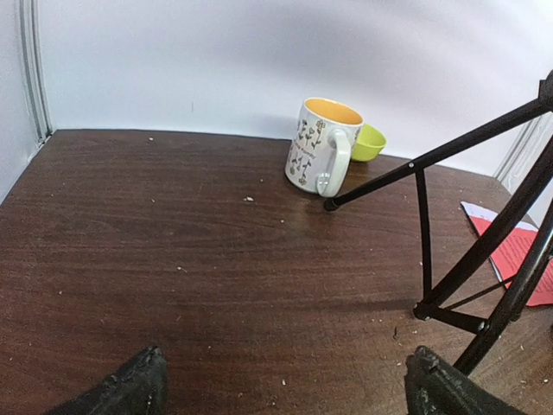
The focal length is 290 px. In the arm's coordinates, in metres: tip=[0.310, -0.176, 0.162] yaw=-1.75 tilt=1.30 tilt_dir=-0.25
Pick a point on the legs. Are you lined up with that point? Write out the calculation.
Legs: pixel (484, 251)
Spot straight below the gripper: below the image
Offset right in the image ≈ 0.181 m
Offset up in the image ≈ 0.106 m
Image right, in the arm's axes = (cos(yaw), sin(yaw)) = (cos(-1.75), sin(-1.75)) = (-0.178, -0.984)
Image up, in the arm's axes = (-sin(yaw), cos(yaw)) = (0.984, -0.178)
Move = offset right * image right + offset up * image up = 0.181 * (-0.178, -0.984) + 0.106 * (0.984, -0.178) = (0.072, -0.197) m
New position = tip + move = (0.310, -0.176) + (0.072, -0.197) = (0.382, -0.373) m
Length of the move = sqrt(0.072^2 + (-0.197)^2) = 0.210 m
Lined up (within 0.02 m)? 0.210 >= 0.02, so no
